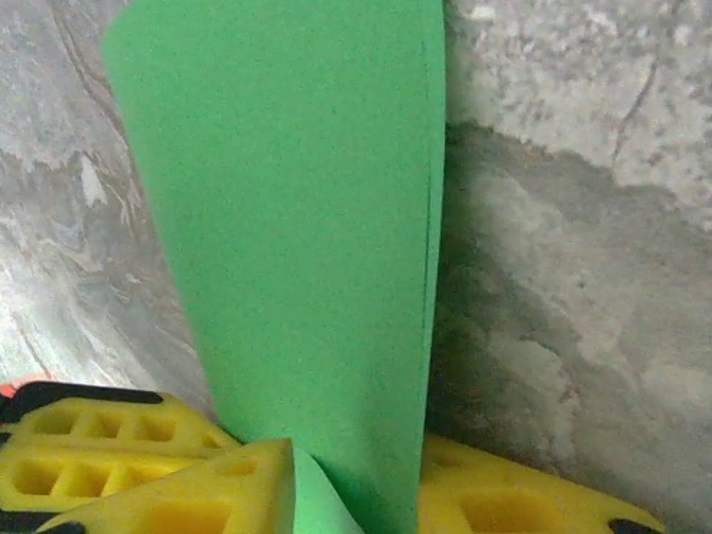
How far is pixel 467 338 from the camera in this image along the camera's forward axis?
8.6 centimetres

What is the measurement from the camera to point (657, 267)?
6.3 cm

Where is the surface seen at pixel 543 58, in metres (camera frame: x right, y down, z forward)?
(0.022, -0.025, 0.066)

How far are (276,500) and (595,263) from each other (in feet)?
0.17

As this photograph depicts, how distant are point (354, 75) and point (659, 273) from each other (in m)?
0.05

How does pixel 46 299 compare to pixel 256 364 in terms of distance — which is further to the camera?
pixel 46 299

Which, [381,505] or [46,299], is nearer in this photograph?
[381,505]

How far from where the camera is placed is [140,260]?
0.17 meters

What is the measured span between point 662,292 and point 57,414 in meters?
0.14

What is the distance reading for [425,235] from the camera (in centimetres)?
8.5

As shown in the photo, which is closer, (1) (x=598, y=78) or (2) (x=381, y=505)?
(1) (x=598, y=78)

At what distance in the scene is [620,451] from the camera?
0.07m

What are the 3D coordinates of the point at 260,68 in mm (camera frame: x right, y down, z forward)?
(-18, -37, 103)

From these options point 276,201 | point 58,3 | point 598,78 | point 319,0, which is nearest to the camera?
point 598,78

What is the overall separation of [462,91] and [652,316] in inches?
1.44

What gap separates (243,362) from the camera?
0.460 feet

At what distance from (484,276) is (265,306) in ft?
0.19

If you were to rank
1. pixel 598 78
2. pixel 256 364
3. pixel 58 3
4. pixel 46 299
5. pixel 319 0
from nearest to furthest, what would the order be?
pixel 598 78
pixel 319 0
pixel 256 364
pixel 58 3
pixel 46 299

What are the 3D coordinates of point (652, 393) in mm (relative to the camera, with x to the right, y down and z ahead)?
(35, 15, 68)

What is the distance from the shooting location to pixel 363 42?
84mm

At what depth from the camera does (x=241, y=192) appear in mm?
119

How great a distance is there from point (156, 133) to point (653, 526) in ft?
0.43

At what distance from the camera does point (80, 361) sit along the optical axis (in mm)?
266
